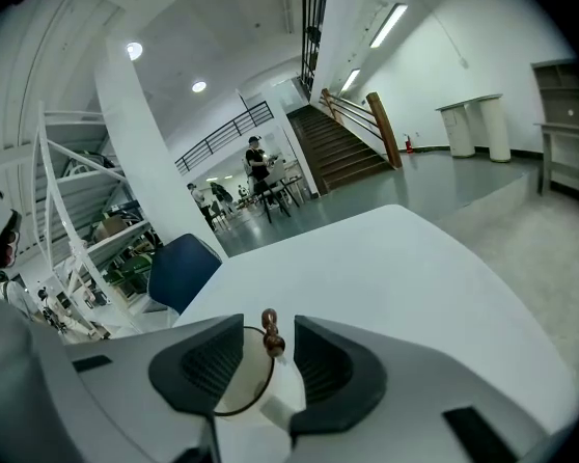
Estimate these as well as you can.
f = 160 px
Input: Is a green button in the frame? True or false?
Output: false
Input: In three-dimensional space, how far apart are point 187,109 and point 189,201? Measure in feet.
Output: 22.4 feet
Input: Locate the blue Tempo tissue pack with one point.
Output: There isn't a blue Tempo tissue pack in this view.
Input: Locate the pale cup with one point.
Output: 237,379
